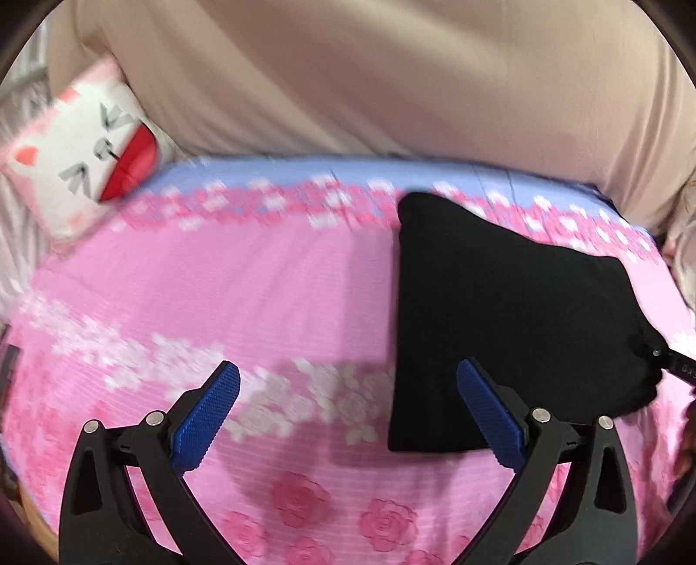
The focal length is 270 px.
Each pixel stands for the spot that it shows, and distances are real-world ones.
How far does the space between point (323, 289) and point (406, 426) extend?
139mm

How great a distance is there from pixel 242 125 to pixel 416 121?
0.295 meters

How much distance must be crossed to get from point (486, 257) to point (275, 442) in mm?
217

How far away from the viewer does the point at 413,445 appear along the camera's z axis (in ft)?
0.458

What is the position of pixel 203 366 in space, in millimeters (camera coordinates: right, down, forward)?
(-114, 67, 185)

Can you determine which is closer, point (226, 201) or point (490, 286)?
point (490, 286)

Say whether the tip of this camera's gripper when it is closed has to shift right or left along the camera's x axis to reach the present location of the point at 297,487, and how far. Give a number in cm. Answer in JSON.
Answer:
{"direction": "left", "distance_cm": 3.0}

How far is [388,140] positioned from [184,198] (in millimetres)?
359

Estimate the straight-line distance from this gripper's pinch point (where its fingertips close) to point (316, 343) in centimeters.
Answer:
7.6

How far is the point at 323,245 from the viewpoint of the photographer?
284 millimetres

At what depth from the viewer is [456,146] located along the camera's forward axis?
0.363m

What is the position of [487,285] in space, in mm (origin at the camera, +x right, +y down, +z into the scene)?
(112, 2, 191)

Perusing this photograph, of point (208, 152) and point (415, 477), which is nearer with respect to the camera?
point (415, 477)

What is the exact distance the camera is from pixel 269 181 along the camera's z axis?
404mm

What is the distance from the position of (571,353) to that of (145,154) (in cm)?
70.9

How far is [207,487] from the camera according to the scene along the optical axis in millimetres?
120

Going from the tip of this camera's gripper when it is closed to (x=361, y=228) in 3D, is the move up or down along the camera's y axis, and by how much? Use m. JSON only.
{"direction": "up", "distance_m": 0.098}

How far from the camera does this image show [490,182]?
388mm

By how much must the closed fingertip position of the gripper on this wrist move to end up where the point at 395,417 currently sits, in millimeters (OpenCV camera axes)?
(31, 49, 18)

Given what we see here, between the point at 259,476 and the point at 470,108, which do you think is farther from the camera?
the point at 470,108

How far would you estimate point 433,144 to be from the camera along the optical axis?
375 millimetres

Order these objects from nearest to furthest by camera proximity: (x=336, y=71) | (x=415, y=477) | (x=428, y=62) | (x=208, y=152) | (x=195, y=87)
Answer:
(x=415, y=477)
(x=428, y=62)
(x=336, y=71)
(x=195, y=87)
(x=208, y=152)

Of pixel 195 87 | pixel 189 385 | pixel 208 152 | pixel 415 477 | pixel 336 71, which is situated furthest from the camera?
pixel 208 152

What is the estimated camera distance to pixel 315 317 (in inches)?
8.65

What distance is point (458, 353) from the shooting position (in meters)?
0.165

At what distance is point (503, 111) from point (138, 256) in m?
0.544

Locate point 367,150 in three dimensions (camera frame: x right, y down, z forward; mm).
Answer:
(37, -228, 421)
